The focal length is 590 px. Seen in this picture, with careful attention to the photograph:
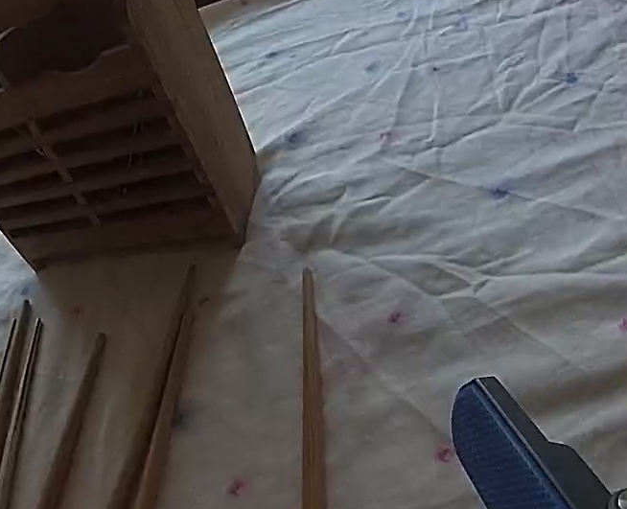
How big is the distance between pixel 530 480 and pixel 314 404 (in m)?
0.140

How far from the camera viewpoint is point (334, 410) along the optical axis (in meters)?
0.215

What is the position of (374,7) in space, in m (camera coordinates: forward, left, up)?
(0.450, -0.055, 0.198)

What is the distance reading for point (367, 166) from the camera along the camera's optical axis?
12.10 inches

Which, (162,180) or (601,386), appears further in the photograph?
(162,180)

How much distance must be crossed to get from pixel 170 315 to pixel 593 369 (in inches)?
7.40

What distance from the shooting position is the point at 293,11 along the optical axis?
48.9 cm

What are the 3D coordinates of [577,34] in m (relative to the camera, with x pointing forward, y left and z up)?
(0.336, -0.176, 0.135)

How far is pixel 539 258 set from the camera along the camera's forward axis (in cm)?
23.4

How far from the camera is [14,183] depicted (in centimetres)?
28.3

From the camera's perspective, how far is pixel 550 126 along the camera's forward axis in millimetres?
286

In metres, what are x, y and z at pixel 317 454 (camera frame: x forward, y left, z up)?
(0.203, -0.003, -0.071)

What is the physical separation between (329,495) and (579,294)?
11.9 centimetres

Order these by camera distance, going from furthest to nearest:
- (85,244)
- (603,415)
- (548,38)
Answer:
(548,38) → (85,244) → (603,415)

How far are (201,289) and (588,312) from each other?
0.574 ft

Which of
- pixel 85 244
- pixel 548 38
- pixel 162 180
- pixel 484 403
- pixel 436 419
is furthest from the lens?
pixel 548 38

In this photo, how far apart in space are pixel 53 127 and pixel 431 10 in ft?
0.971

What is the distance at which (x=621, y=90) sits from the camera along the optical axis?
287 millimetres

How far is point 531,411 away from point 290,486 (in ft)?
0.285

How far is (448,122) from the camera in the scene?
314 millimetres

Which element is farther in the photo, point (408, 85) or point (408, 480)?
point (408, 85)

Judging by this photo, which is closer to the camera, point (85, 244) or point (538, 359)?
point (538, 359)

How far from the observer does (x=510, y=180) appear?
0.883ft
